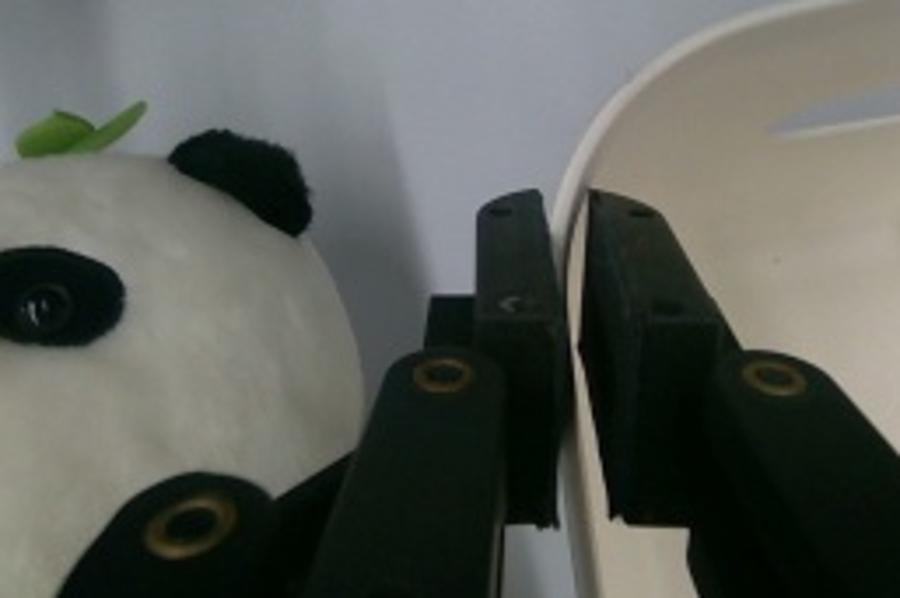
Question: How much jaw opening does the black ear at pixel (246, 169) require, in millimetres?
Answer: I'd say 16 mm.

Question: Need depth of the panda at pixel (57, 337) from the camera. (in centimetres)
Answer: 14.5 cm.

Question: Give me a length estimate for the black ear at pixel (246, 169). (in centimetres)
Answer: I'd say 3.4 cm.

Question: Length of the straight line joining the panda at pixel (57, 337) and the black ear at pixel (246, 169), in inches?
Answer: Straight line: 2.3 in.

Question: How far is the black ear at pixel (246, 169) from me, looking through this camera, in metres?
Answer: The depth is 0.186 m.

